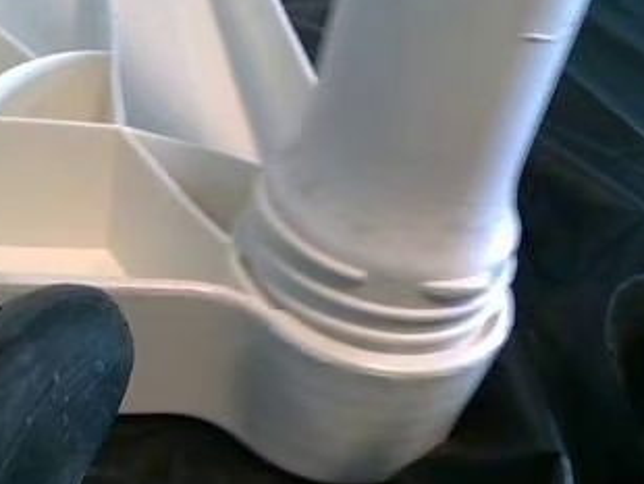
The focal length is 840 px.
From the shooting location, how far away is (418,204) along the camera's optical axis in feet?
0.385

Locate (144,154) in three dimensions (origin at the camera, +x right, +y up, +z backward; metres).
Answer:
(-0.030, 0.015, -0.143)

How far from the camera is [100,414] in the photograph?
0.092m

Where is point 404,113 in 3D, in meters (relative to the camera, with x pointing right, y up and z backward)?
(0.011, 0.017, -0.111)

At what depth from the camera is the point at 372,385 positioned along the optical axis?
0.122 m

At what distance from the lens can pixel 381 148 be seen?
0.114 metres

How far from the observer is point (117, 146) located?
14.3 cm

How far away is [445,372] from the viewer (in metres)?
0.123

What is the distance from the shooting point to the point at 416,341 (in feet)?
0.398

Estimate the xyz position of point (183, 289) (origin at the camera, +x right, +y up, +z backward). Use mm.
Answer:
(-20, -7, -120)

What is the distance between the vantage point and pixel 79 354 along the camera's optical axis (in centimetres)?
8.4

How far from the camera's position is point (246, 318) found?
12.4 centimetres

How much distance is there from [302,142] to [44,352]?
2.27 inches
